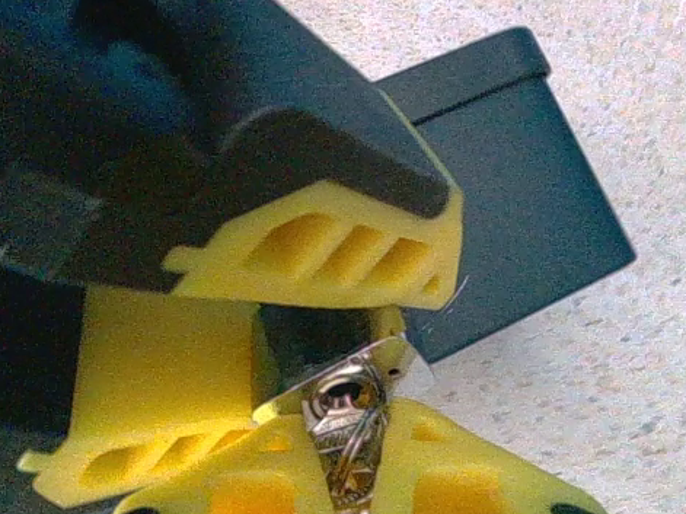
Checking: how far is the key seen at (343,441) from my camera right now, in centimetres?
About 8.3 cm from the camera.
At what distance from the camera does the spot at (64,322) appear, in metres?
Close to 0.084 m.
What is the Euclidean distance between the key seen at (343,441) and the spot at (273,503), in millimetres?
My estimate is 14 mm.
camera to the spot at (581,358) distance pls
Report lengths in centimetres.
25.0 cm, roughly.
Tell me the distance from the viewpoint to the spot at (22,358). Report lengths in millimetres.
Estimated at 76 mm.
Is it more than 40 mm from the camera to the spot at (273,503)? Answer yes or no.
Yes.
